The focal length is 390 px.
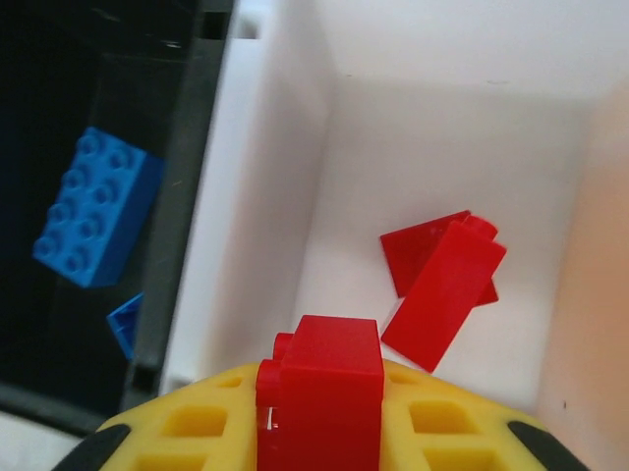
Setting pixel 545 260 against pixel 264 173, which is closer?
pixel 264 173

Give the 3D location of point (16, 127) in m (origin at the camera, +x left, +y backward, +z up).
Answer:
(0.119, -0.155, 0.045)

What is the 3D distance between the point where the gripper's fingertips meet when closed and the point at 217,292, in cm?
3.2

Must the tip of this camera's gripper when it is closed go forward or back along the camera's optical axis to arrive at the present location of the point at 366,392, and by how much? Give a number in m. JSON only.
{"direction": "back", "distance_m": 0.027}

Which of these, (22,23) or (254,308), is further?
(22,23)

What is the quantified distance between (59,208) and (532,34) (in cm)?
19.0

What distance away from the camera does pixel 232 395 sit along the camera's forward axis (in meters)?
0.072

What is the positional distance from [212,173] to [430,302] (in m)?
0.067

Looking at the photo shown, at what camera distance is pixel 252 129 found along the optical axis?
0.093 meters

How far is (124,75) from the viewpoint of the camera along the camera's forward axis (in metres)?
0.189

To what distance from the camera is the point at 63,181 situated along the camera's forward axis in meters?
0.180

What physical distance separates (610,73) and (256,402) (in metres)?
0.143

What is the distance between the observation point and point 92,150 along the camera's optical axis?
167 millimetres

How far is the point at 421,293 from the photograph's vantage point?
0.105 metres

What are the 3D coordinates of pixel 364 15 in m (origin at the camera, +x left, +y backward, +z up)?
(-0.016, -0.116, 0.067)

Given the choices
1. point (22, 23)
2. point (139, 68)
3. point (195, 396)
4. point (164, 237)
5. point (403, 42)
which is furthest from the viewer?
point (139, 68)

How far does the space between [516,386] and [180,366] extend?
125 millimetres

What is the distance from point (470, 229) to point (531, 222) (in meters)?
0.062

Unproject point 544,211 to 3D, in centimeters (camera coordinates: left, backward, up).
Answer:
(-9.0, -14.7, 1.0)

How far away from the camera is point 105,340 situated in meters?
0.185

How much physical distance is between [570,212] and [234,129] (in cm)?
12.8

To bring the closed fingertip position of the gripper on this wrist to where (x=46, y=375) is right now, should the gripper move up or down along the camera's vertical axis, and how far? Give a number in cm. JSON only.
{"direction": "down", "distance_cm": 2.2}

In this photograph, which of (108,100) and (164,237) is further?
(108,100)

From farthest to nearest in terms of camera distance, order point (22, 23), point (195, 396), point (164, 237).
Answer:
1. point (22, 23)
2. point (164, 237)
3. point (195, 396)

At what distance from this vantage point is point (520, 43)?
0.379 ft

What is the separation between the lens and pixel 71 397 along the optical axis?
0.477ft

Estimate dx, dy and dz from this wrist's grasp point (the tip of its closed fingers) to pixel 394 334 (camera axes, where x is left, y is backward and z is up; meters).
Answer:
(-0.022, -0.014, 0.008)
